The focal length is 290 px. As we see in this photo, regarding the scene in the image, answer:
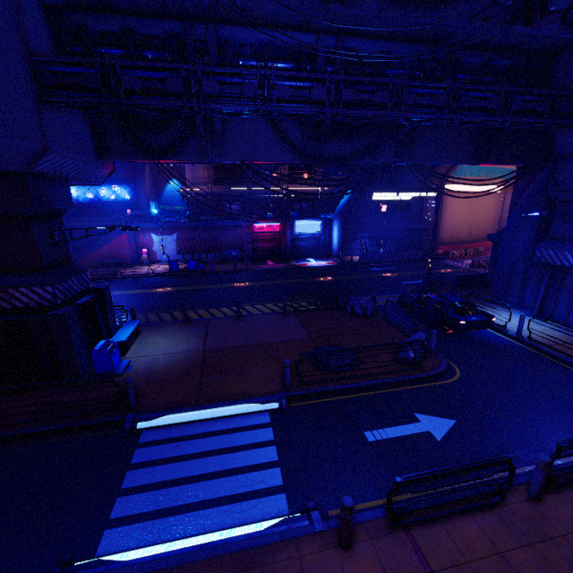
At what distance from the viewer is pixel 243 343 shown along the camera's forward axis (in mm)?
13492

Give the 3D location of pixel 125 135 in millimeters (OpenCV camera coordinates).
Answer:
(-6753, -6339, 12039)

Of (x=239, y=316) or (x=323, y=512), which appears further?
(x=239, y=316)

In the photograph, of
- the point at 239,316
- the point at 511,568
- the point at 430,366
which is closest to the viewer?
the point at 511,568

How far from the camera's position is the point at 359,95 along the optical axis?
35.2 feet

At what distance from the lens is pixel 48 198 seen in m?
10.5

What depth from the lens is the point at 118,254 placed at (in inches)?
1273

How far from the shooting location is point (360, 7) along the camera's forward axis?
8.00 metres

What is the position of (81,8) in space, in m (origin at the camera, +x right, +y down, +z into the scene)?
(-6.90, -9.33, 9.62)

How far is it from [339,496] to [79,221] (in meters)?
42.6

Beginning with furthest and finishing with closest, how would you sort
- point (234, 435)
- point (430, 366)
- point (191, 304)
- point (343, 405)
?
1. point (191, 304)
2. point (430, 366)
3. point (343, 405)
4. point (234, 435)

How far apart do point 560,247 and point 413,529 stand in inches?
666

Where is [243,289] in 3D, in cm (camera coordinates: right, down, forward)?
(-341, 25, 2298)

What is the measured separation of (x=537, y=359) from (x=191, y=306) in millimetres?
18494

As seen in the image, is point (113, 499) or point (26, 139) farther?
point (26, 139)

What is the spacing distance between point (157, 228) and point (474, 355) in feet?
105

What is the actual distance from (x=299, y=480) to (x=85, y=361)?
30.9 ft

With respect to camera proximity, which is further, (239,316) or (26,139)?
(239,316)

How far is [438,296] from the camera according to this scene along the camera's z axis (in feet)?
48.8

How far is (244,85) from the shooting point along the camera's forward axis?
9883mm

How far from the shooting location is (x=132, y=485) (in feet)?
22.5

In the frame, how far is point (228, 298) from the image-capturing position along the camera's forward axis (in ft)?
68.2

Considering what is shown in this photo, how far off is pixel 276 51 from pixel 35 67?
27.8 ft
